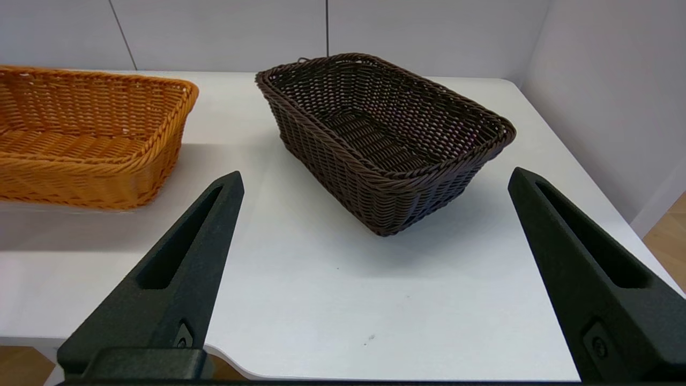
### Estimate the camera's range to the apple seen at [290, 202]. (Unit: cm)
I'd need a view that shows the apple, and this one doesn't.

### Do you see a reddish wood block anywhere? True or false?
False.

### what is distance of the surface at [532, 185] to the camera
(Unit: cm)
11cm.

### Who's closer to the camera, the surface at [469, 205] or the surface at [31, 56]?
The surface at [469, 205].

